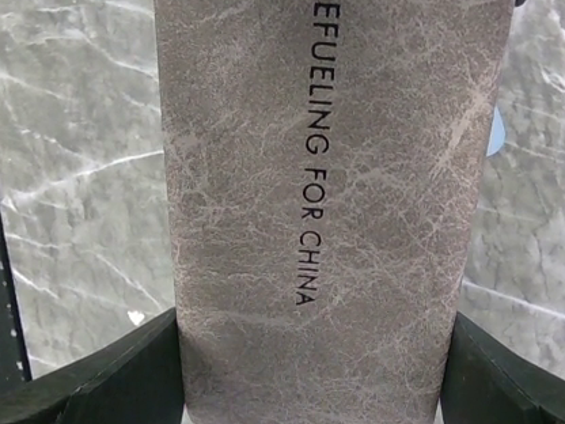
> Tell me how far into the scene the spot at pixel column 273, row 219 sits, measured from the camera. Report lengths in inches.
It's about 4.5 inches away.
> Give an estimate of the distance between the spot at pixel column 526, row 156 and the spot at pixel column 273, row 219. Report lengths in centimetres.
I get 19.8 centimetres.
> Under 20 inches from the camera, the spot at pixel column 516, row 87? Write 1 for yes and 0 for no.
1
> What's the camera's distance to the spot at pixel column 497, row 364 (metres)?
Estimated at 0.095 metres.
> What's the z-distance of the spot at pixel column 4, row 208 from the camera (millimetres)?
Close to 320 millimetres.
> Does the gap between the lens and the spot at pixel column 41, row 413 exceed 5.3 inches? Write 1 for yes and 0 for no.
0
